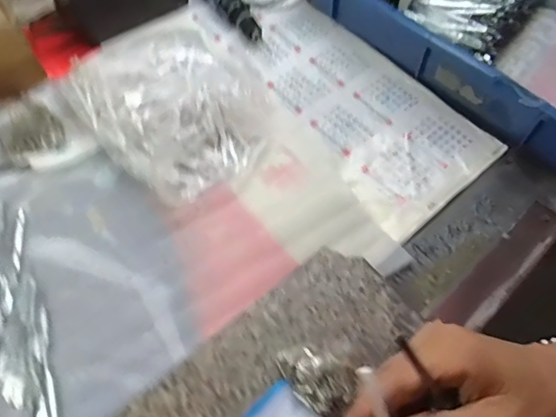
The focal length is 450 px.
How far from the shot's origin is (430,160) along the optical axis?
1.632 ft

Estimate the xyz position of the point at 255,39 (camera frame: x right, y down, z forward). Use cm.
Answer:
(-3.0, -22.3, 58.0)

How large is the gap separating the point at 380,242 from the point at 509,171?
180mm

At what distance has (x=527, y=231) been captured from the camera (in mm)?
461

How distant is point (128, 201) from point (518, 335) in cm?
117.9

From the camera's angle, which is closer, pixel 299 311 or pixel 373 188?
pixel 299 311

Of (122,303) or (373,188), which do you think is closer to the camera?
(122,303)

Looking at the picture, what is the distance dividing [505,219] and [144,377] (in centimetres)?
37.5

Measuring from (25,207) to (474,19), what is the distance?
0.54 m

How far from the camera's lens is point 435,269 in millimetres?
439

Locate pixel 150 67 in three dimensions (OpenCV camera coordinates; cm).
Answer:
(-13.3, -14.8, 46.6)

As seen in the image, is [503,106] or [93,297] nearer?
[93,297]

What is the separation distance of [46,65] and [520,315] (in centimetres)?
125.4

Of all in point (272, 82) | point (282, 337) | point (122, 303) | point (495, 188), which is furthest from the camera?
point (272, 82)

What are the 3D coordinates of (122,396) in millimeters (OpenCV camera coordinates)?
(-123, 148, 384)

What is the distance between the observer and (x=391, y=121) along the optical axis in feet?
1.73

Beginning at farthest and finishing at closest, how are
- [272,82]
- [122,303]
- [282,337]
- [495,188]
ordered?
[272,82] → [495,188] → [122,303] → [282,337]

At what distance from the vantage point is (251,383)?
1.178 feet

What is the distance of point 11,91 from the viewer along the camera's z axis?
52.7 cm

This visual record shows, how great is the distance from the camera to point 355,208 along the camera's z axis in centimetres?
46.6

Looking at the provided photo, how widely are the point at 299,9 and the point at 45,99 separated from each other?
0.36 metres

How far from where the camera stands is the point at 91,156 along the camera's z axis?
1.607ft

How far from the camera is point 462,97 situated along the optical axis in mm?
530
